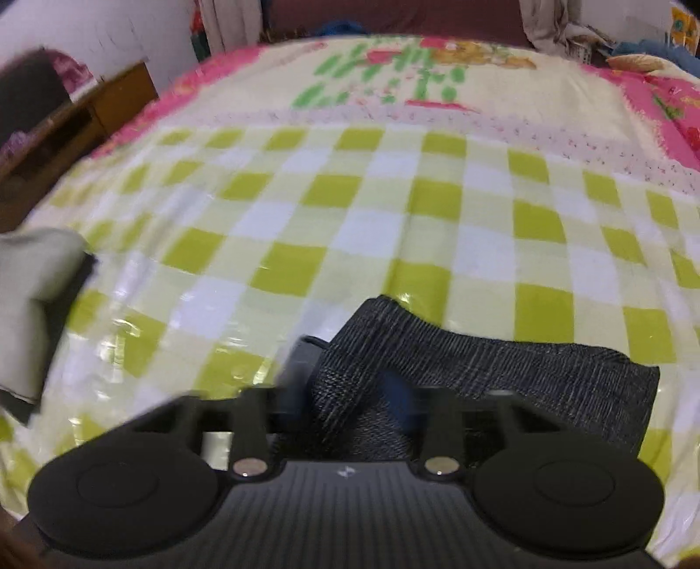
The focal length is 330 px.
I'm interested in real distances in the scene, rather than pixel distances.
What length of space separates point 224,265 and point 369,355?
0.196 m

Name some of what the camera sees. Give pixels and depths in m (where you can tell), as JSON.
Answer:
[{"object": "dark grey knitted pants", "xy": [503, 372]}, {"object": "bed", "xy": [350, 197], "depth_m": 0.332}]

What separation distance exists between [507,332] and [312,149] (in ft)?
1.089

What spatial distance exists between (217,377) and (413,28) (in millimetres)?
2017

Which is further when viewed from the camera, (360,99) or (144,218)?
(360,99)

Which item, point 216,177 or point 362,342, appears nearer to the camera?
point 362,342

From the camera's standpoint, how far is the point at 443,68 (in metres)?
0.552

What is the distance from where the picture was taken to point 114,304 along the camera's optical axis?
273 millimetres

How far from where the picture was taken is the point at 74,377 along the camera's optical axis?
0.747 ft

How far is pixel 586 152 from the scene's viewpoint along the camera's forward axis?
1.153 feet

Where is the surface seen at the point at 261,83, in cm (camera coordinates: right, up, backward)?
(-20.4, 50.6, -63.5)

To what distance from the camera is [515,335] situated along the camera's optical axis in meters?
0.222

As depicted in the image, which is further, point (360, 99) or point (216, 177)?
point (360, 99)

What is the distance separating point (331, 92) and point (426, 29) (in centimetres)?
148.0

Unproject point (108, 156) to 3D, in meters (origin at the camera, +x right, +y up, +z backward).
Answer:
(-0.602, 0.351, -0.596)

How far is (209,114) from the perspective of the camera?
1.783ft

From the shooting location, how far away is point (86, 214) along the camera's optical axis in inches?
16.53

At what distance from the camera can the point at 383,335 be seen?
0.524 feet
